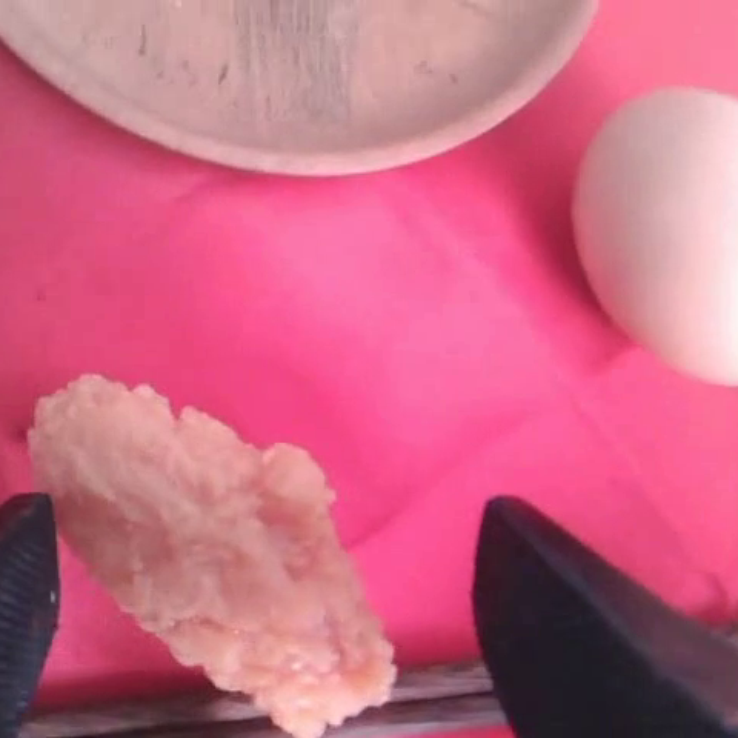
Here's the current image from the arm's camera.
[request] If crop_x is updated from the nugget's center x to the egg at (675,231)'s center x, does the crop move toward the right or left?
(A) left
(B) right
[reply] (B) right
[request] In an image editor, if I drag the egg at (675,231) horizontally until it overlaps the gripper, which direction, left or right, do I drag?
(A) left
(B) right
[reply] (A) left
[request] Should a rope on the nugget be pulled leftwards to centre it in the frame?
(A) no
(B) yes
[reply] (A) no
